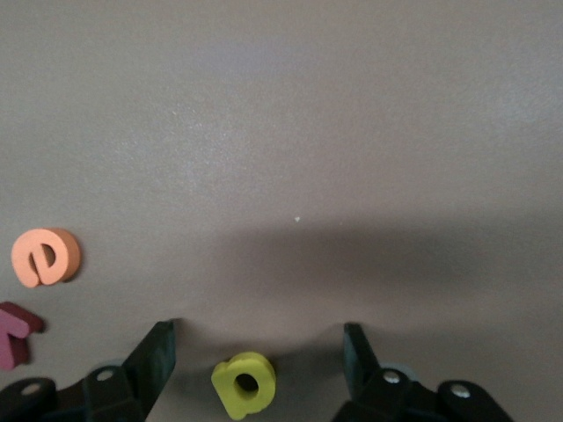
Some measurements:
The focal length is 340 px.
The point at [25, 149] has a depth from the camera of 15.4 cm.
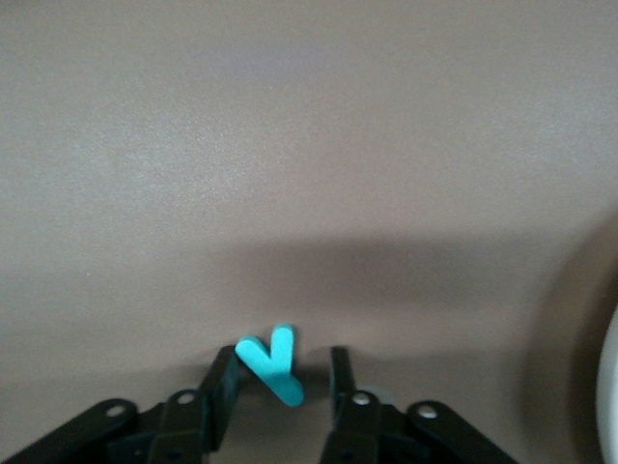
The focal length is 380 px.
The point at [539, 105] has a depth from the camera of 15.7 cm.
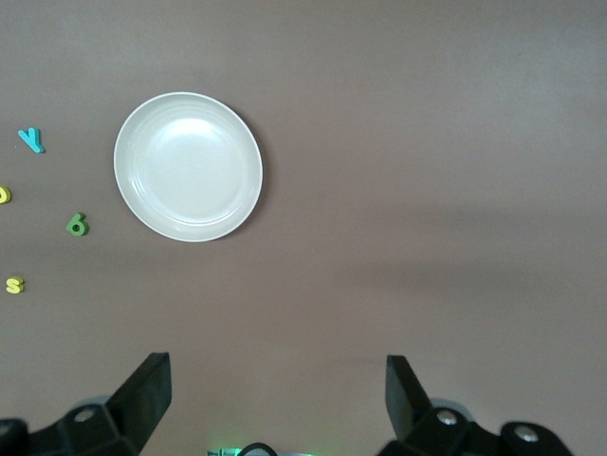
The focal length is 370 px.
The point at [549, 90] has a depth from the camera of 47.8 cm.
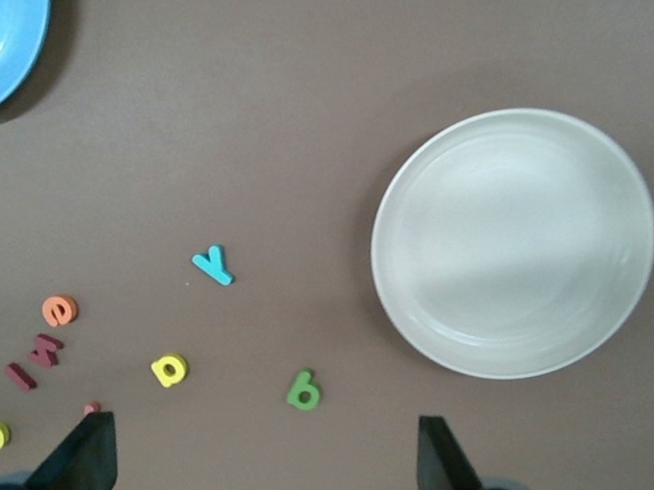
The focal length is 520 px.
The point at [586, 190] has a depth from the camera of 38.0 cm.
